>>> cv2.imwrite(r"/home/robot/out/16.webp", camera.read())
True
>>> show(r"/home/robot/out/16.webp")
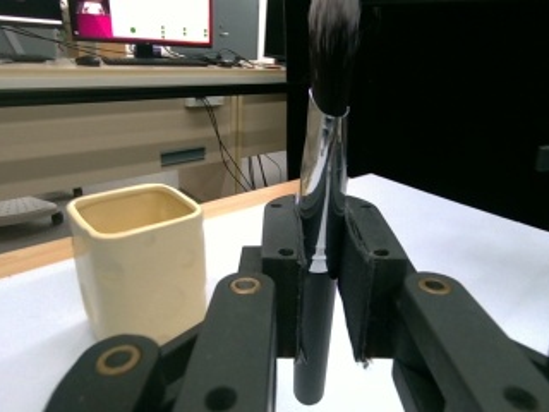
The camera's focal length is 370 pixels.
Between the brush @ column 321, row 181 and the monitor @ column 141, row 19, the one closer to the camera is the brush.
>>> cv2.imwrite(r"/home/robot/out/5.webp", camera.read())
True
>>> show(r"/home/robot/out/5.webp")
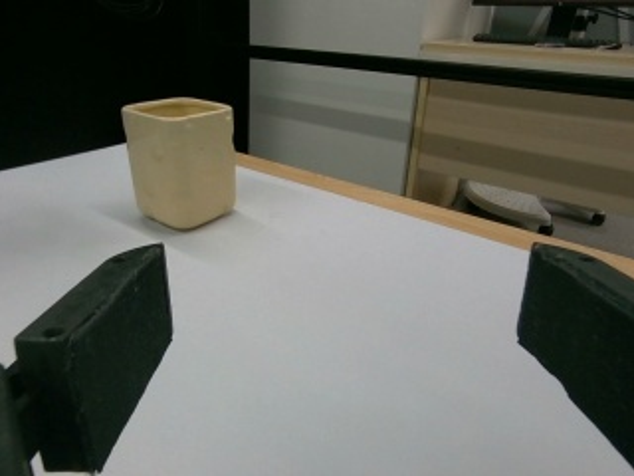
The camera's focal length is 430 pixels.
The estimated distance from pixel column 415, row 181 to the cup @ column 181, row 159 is 135.1 cm.
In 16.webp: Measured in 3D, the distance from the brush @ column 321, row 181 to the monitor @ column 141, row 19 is 185.6 cm.
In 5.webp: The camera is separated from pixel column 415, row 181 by 162.8 cm.
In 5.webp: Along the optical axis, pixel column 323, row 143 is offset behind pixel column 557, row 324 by 164.3 cm.
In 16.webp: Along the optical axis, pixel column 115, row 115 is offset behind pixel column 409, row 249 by 93.4 cm.
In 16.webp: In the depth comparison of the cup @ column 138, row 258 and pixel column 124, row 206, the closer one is the cup @ column 138, row 258.
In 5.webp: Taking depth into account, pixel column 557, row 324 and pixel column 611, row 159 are 140.8 cm apart.
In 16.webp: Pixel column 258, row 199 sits 62.3 cm from the camera.
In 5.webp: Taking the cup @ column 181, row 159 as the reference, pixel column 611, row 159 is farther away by 85.7 cm.
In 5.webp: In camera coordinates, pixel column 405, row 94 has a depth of 148.1 cm.
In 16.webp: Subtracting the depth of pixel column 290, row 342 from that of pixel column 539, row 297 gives 29.1 cm.
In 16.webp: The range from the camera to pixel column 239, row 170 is 186.4 cm.
